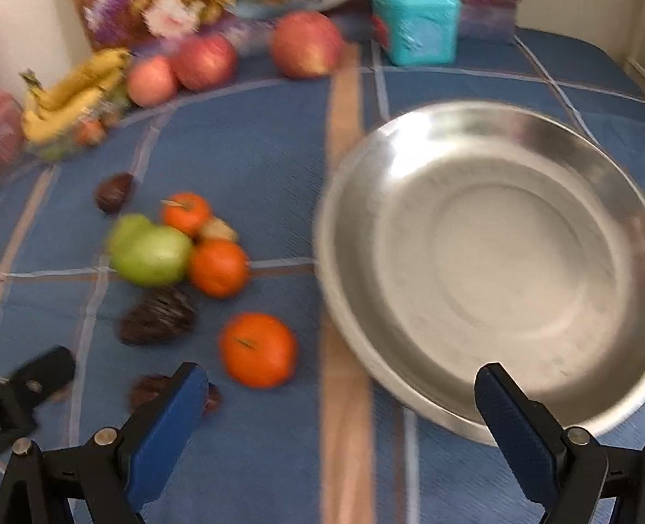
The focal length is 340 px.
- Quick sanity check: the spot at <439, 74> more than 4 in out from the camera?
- Yes.
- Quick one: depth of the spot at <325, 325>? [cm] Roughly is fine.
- Approx. 18 cm.
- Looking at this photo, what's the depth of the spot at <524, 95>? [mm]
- Approx. 249 mm.
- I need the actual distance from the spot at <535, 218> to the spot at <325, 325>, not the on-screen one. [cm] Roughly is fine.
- Approx. 15 cm.
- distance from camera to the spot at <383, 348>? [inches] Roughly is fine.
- Approx. 6 in.
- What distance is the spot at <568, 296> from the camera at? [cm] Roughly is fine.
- Approx. 16 cm.
